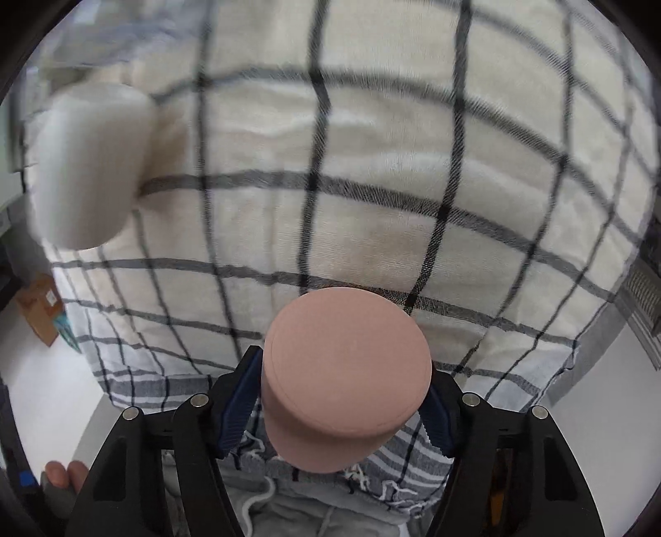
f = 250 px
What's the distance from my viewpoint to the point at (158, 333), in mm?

191

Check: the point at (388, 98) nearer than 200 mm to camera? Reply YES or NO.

YES

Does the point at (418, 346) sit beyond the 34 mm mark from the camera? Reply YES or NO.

YES

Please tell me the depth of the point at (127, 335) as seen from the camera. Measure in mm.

208

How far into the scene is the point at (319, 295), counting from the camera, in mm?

93

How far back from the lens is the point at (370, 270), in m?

0.129

